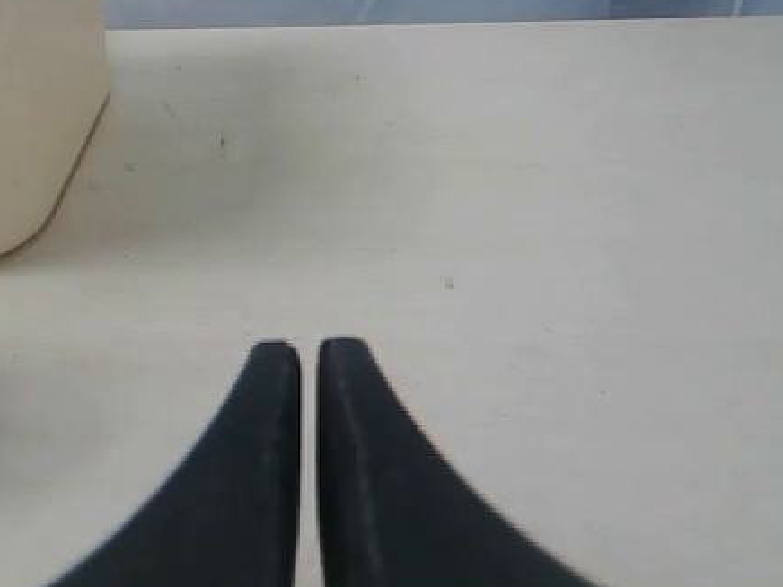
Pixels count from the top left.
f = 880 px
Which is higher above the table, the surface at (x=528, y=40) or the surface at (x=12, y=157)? The surface at (x=12, y=157) is higher.
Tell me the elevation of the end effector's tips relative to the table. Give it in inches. The drop is 7.1 inches.
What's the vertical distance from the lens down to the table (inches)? It's 10.7 inches up.
